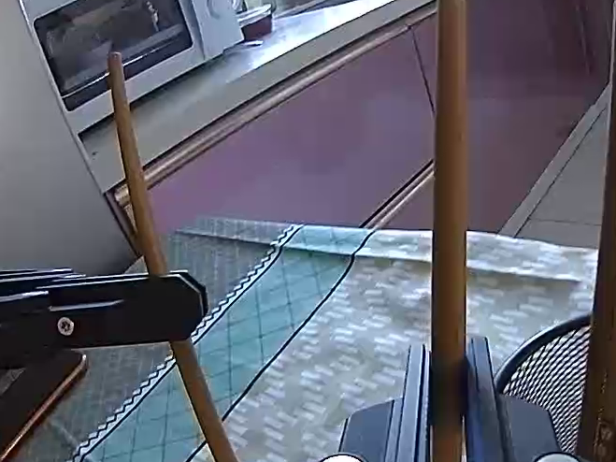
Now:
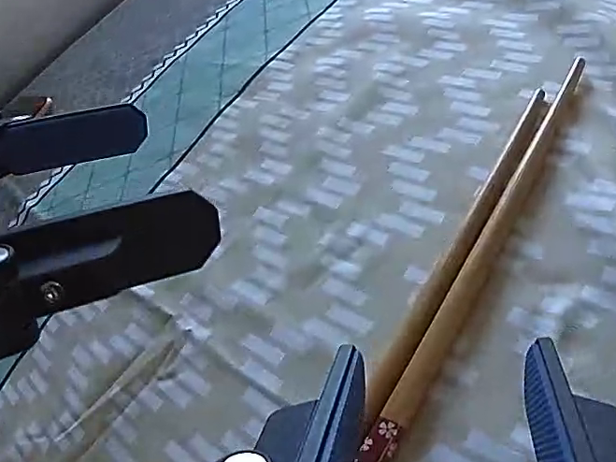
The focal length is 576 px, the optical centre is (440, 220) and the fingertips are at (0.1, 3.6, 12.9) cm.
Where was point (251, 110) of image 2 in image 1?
[256, 410]
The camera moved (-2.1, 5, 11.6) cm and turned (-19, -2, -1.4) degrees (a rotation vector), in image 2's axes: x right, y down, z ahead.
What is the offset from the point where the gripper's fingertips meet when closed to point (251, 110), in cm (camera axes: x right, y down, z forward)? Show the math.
In image 1: (256, 410)
Lens distortion: too large to triangulate
Depth by eye ~ 24.5 cm
Right of the camera ~ -8.5 cm
Down from the camera ~ -4.9 cm
Offset = (right, down, depth) - fingertips = (-8.5, -4.9, 24.5) - (0.1, 3.6, 12.9) = (-8.6, -8.5, 11.6) cm
If I closed now, would that point be between the fingertips? no
